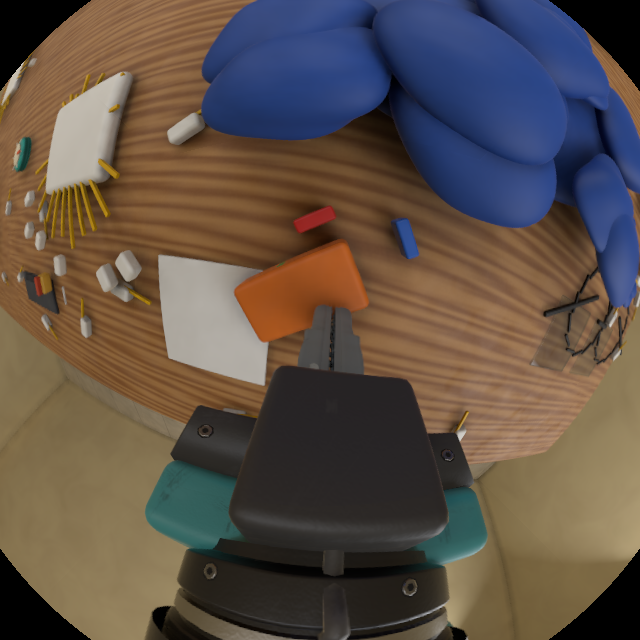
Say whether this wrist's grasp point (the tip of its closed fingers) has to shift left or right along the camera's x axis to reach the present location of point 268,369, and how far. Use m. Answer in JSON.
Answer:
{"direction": "left", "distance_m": 0.060}

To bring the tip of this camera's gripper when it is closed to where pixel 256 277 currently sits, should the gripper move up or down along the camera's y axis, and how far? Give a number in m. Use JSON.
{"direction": "up", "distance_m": 0.028}

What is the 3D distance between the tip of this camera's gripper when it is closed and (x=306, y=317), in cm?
1.8

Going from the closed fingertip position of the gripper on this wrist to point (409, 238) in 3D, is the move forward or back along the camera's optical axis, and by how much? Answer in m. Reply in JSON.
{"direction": "back", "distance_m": 0.024}

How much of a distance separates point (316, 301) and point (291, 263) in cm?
3.1

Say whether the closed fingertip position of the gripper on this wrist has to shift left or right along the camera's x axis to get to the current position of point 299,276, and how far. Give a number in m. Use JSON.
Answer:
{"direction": "left", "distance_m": 0.022}

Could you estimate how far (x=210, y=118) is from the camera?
0.090 m

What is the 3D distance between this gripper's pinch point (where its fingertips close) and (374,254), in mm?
59

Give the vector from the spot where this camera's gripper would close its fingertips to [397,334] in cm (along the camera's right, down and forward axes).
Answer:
(6.0, 1.5, 3.4)

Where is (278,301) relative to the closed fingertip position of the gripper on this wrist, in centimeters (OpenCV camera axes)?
(-3.8, -1.1, -0.4)

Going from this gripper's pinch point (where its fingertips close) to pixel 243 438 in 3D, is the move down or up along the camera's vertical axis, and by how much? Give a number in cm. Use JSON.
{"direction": "down", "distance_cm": 3.3}

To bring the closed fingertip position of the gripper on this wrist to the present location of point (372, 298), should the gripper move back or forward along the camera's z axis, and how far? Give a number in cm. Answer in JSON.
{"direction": "forward", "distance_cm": 2.2}

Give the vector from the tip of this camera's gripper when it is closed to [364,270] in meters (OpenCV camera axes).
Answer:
(0.026, -0.037, 0.012)

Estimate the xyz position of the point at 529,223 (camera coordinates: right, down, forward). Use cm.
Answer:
(13.0, -6.0, 9.7)

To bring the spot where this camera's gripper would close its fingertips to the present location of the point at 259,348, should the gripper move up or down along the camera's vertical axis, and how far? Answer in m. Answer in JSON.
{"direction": "down", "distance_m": 0.029}

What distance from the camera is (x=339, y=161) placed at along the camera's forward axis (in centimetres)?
14.6

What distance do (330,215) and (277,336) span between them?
96mm

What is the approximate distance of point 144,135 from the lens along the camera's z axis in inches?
5.17

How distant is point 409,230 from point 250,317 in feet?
0.423

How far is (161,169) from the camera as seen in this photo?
14.9 cm
